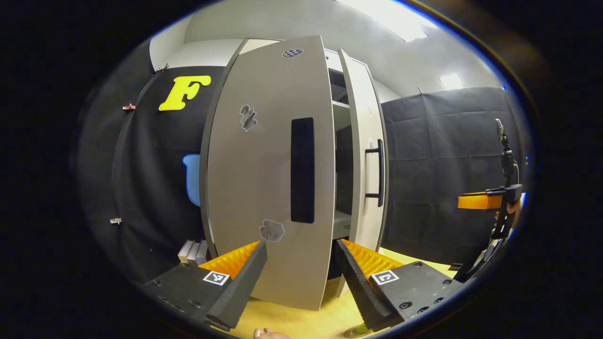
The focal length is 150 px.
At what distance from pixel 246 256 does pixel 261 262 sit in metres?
0.024

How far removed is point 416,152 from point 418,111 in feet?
1.316

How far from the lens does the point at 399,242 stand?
2.959ft

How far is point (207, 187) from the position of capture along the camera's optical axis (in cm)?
26.1

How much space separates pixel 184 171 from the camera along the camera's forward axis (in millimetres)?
632

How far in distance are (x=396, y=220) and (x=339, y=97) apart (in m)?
1.091

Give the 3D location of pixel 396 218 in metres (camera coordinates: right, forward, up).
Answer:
(0.769, 0.976, -0.424)

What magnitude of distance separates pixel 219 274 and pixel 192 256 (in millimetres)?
474

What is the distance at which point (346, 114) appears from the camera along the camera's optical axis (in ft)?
1.660

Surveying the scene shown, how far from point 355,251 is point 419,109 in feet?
4.402

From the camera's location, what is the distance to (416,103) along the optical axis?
33.65 inches

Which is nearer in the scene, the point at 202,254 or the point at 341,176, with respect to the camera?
the point at 202,254

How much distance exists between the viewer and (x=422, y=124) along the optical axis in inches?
32.39

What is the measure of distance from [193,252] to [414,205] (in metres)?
1.316

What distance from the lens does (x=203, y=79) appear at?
64.9 cm

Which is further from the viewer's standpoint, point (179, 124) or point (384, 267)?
point (179, 124)

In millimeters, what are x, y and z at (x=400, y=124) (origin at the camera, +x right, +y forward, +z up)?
(847, 1023, 461)

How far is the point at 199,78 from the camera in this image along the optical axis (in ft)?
2.077

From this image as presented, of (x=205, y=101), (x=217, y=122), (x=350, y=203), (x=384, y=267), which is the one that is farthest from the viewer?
(x=205, y=101)

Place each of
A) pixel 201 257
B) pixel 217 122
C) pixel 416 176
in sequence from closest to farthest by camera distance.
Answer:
pixel 217 122 → pixel 201 257 → pixel 416 176

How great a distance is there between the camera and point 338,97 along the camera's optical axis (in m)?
0.625

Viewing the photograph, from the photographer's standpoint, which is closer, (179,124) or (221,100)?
(221,100)

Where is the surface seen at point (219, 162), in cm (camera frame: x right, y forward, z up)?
(-15.5, 25.7, 1.9)
